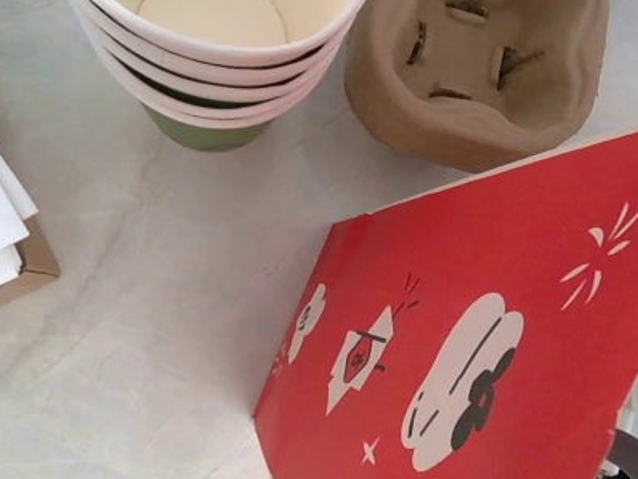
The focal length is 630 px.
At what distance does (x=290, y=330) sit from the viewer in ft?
1.006

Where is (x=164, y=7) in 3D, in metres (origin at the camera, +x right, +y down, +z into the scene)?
(-0.060, -0.091, 0.257)

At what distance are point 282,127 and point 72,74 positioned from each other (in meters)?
0.103

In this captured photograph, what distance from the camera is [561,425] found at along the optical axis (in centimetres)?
7.5

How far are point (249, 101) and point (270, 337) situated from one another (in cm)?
15.2

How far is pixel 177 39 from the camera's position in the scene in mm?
154

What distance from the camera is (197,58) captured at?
164 millimetres

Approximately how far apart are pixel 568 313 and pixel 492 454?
0.023 m

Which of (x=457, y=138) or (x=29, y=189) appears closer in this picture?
(x=457, y=138)

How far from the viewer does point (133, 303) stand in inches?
12.24

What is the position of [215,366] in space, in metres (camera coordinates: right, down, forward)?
(-0.051, 0.063, 0.315)

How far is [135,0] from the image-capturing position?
0.249 m

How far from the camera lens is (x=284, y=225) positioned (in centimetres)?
32.7

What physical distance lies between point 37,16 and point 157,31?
19.6 centimetres

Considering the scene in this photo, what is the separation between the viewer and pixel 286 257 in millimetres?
326

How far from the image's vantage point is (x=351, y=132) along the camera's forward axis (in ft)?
1.111

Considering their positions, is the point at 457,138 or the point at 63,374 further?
the point at 63,374

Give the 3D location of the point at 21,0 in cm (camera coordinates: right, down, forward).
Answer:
(-14.0, -11.3, 31.4)

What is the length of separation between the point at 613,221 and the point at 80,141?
279 millimetres

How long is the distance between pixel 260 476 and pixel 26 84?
0.221 m

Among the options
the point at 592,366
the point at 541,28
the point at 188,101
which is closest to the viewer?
the point at 592,366

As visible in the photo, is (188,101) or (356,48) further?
(356,48)

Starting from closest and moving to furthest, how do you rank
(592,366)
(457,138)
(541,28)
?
(592,366), (457,138), (541,28)
